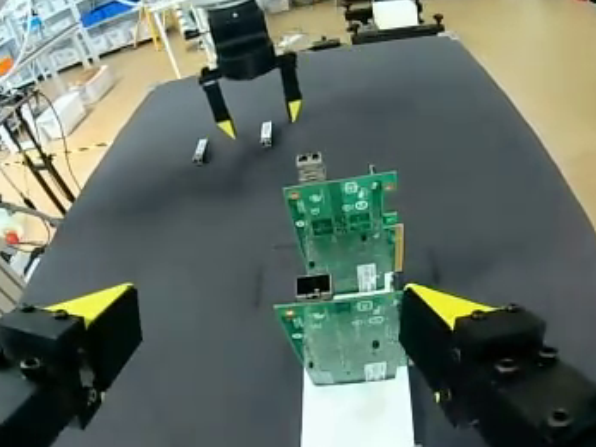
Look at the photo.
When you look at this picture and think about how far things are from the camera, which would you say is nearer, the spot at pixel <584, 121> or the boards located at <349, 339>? The boards located at <349, 339>.
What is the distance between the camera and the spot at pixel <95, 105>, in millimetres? 2873 millimetres.
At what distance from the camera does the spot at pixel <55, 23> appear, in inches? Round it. 134 inches.
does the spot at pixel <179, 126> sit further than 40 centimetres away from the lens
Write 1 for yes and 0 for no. 1
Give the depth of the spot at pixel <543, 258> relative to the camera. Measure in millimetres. 284 millimetres.
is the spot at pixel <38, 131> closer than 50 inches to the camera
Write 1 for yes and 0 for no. 0
